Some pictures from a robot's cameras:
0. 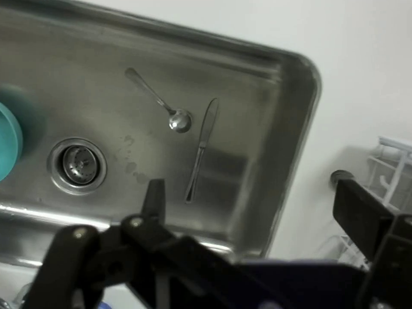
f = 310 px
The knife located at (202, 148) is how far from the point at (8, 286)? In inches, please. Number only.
17.9

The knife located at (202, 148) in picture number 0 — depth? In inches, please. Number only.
24.3

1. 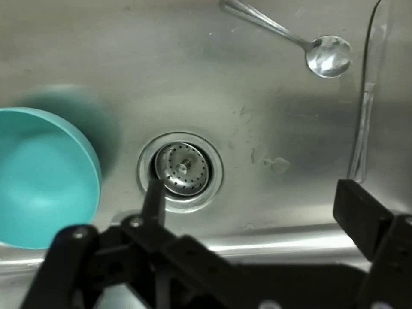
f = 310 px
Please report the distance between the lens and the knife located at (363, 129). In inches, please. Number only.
15.7

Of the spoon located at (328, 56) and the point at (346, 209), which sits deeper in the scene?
spoon located at (328, 56)

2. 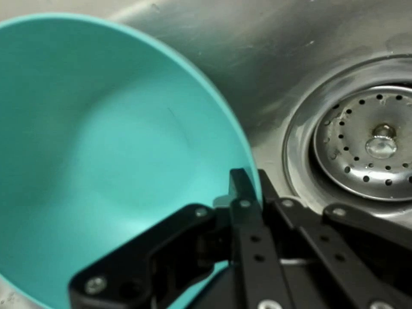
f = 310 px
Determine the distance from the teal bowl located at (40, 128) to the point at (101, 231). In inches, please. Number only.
3.4

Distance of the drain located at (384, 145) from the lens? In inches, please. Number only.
8.0

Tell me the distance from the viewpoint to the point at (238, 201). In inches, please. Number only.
5.1

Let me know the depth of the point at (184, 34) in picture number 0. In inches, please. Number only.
18.9

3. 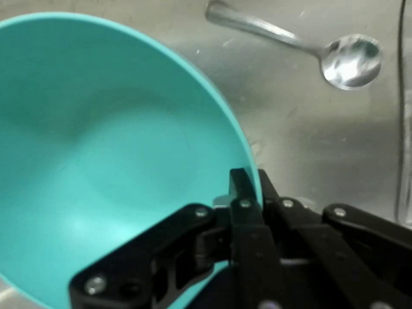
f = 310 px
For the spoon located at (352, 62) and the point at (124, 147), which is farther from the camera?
spoon located at (352, 62)

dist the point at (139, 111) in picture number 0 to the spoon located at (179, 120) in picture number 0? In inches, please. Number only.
3.1

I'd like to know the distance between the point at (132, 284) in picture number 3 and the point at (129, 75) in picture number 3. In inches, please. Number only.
4.9

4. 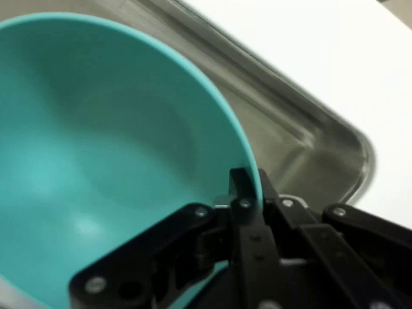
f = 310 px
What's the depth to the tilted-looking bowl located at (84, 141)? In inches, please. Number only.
8.5

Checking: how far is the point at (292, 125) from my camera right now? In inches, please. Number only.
18.0

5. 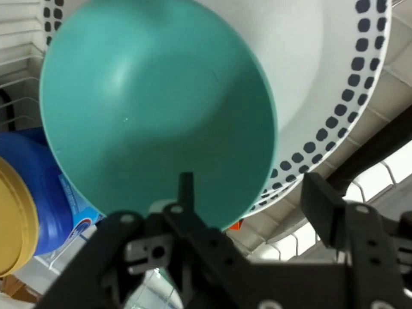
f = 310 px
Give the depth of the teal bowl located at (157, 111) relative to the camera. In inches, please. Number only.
9.4

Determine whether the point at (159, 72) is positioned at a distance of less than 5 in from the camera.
nope

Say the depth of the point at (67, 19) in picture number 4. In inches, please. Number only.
5.0

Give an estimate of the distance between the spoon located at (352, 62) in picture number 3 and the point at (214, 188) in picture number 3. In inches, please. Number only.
7.1

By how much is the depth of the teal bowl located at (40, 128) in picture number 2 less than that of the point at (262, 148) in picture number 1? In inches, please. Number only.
8.3

